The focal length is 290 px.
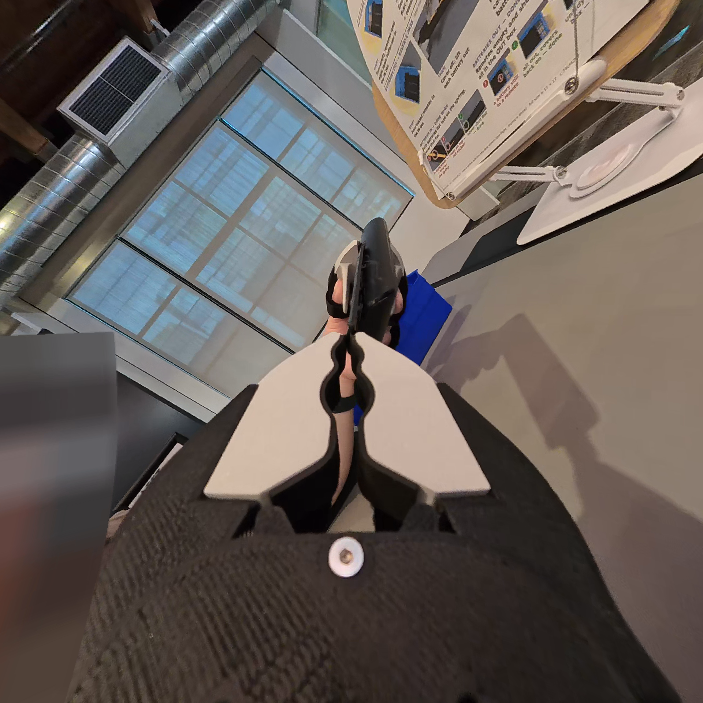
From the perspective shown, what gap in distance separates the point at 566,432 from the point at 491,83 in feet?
1.218

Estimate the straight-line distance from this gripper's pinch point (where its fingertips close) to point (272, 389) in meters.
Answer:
0.060

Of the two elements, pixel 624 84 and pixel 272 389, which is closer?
pixel 272 389

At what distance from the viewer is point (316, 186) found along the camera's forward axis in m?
3.160

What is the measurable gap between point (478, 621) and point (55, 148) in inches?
133.04

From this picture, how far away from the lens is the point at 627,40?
232mm

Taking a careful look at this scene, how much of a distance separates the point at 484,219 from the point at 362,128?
5.435ft

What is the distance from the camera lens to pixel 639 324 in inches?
9.16

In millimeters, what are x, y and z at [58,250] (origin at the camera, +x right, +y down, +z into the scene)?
(-2472, -855, 2491)

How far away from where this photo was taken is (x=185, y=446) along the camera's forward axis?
75 millimetres

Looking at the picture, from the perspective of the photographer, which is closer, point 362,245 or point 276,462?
point 276,462

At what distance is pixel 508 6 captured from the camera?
27.5 cm

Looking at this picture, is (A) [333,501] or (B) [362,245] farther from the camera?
(A) [333,501]

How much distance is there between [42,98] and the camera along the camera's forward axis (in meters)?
2.151

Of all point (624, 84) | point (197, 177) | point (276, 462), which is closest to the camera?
point (276, 462)

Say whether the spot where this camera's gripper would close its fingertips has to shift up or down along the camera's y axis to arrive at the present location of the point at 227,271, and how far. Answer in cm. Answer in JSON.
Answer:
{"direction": "up", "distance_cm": 79.3}

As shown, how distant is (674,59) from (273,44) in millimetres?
3243

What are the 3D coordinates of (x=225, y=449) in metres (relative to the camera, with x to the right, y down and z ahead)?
(-0.032, 0.025, 0.074)

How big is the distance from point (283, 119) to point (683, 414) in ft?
12.855

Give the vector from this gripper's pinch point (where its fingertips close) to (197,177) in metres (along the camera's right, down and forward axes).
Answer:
(-1.504, -1.699, 2.738)

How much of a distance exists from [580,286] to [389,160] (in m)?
3.594

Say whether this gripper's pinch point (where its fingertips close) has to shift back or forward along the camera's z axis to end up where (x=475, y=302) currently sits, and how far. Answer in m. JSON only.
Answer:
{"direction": "forward", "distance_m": 0.351}

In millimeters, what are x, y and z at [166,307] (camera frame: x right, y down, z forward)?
(-1764, -421, 2817)

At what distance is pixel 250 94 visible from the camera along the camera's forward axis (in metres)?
3.007

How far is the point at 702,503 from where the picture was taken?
15.0cm

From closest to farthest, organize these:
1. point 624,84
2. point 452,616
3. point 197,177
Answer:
point 452,616
point 624,84
point 197,177

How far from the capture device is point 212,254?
9.573 ft
